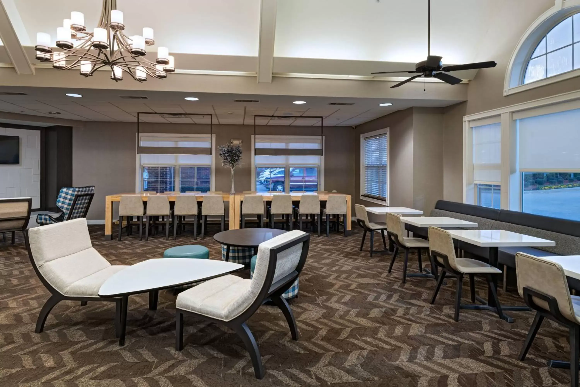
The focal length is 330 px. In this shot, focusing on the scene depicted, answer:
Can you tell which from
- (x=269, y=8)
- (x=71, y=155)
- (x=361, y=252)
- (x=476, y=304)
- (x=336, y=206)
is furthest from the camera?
(x=71, y=155)

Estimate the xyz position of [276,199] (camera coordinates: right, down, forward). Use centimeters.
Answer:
(-28, 11, 686)

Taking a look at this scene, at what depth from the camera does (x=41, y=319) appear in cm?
276

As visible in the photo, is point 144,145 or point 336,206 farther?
point 144,145

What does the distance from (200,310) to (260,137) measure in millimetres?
7241

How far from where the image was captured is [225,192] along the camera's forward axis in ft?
29.3

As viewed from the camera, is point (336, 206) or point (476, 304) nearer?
point (476, 304)

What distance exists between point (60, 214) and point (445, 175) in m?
7.59

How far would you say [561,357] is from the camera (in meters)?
2.44

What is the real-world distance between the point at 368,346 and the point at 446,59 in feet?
16.3

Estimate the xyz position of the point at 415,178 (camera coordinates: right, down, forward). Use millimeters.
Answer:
(2407, -281, 6340)

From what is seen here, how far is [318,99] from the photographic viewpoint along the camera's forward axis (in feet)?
18.7

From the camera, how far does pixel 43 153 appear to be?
8477mm

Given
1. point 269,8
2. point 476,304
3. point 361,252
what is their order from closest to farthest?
point 476,304
point 269,8
point 361,252

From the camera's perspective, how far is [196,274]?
9.08 feet

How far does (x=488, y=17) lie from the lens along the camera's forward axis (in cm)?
511

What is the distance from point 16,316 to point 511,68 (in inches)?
260

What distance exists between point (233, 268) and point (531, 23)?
4.93 meters

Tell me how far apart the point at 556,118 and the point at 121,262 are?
20.3 ft

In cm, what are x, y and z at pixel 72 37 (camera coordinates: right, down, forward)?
(-220, -157, 333)

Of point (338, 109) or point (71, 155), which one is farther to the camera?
point (71, 155)

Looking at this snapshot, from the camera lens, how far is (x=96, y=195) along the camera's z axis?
8.74 metres

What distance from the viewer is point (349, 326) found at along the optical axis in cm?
294
